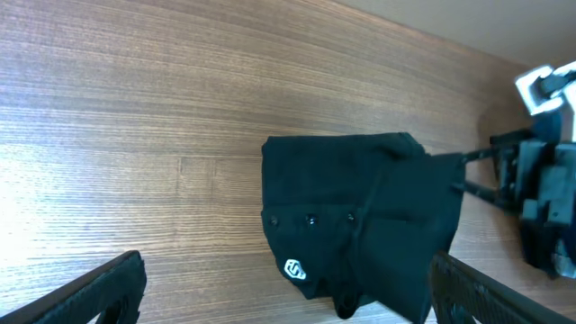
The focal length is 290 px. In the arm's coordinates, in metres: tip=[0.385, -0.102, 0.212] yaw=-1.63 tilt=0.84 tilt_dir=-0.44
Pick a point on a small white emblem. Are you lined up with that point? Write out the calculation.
Small white emblem: at (292, 268)
Going straight down, the gripper lands at: (199, 258)
Gap right in the picture ~ 0.099 m
Gap up in the picture ~ -0.009 m
Picture right, in the arm's axes = (cos(yaw), sin(yaw)) = (cos(-1.63), sin(-1.63)) = (-0.059, -0.998)
Picture up, in the arm's axes = (-sin(yaw), cos(yaw)) = (0.998, -0.059)
Move = gap right * picture right + gap up * picture up = 0.099 * (-0.059, -0.998) + (-0.009) * (0.998, -0.059) = (-0.015, -0.098) m
Target = tip + move = (0.385, -0.102) + (-0.015, -0.098) = (0.370, -0.200) m
Distance to move = sqrt((-0.015)**2 + (-0.098)**2) = 0.099 m
Lined up (within 0.02 m)? 0.099 >= 0.02, so no
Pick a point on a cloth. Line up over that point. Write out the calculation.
Cloth: at (363, 202)
Going straight down, the gripper lands at: (199, 258)
Gap right in the picture ~ 0.163 m
Gap up in the picture ~ 0.062 m
Picture right, in the arm's axes = (cos(yaw), sin(yaw)) = (cos(-1.63), sin(-1.63)) = (-0.059, -0.998)
Picture up, in the arm's axes = (-sin(yaw), cos(yaw)) = (0.998, -0.059)
Move = gap right * picture right + gap up * picture up = 0.163 * (-0.059, -0.998) + 0.062 * (0.998, -0.059) = (0.052, -0.166) m
Target = tip + move = (0.385, -0.102) + (0.052, -0.166) = (0.437, -0.268) m
Distance to move = sqrt(0.052**2 + (-0.166)**2) = 0.174 m
Already lined up (within 0.02 m)? 0.174 >= 0.02, so no
